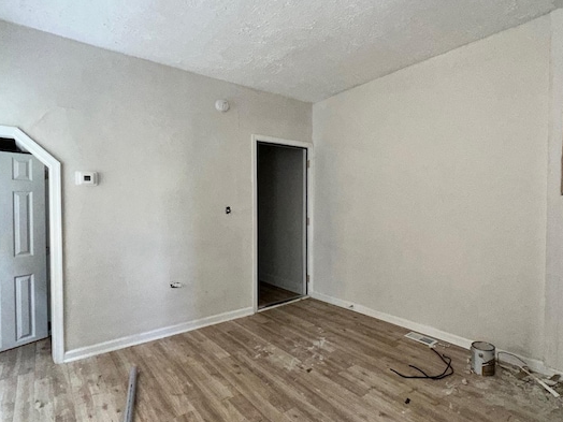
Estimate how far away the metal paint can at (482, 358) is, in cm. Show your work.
Endpoints: (482, 341), (482, 376)
Actual size: about 27.7 cm
Size in pixels = 376 - 341 = 35 px
Focal length: about 300 px
Distance from the camera = focal length * actual size / size in pixels = 300 * 27.7 / 35 = 237.4 cm
